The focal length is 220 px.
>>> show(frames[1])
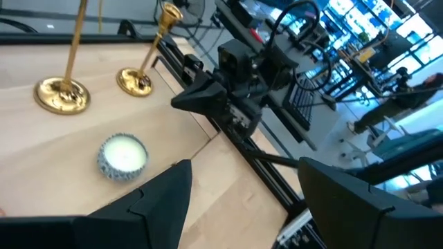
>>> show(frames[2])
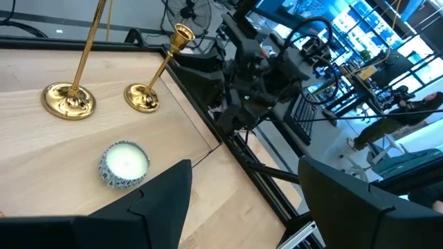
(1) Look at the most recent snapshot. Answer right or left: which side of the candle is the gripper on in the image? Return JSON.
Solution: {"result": "right"}
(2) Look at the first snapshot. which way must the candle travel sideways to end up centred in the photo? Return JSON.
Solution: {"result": "right"}
